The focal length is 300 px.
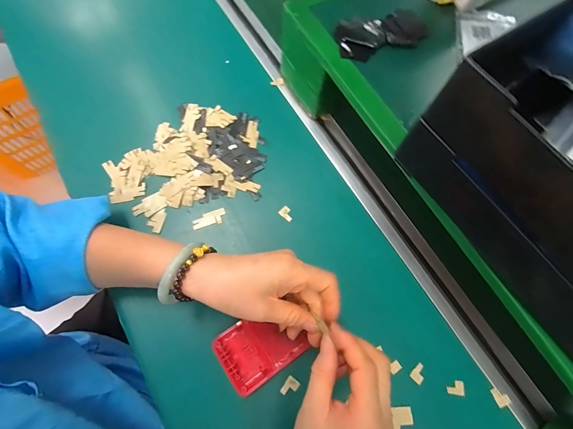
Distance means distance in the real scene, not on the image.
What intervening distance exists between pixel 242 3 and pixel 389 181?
1.248ft

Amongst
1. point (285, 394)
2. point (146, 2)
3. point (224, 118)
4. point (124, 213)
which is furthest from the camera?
point (146, 2)

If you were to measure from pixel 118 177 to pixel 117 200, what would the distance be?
0.104ft

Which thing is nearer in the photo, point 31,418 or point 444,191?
point 31,418

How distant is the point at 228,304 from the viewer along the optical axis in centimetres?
23.3

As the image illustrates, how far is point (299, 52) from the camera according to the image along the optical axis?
1.162 ft

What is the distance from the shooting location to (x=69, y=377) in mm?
288

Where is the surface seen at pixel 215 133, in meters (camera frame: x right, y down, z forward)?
(-0.093, -0.106, 0.388)

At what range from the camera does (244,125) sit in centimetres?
39.9

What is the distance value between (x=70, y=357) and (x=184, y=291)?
0.16 metres

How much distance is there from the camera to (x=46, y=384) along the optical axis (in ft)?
0.89

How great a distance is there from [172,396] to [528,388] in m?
0.39

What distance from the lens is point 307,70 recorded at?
0.35 meters

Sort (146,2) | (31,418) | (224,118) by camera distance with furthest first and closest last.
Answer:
(146,2), (224,118), (31,418)

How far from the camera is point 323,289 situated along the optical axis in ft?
0.80

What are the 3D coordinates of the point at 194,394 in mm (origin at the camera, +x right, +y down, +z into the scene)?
(-101, 199, 325)

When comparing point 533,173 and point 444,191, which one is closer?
point 533,173

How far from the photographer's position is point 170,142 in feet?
1.24

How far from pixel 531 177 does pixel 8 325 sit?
449 millimetres

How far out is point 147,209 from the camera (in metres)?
0.35

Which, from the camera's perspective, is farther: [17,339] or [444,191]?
[444,191]

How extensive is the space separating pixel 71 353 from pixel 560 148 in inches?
17.18

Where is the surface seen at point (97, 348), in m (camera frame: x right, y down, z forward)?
(-0.257, 0.182, 0.401)
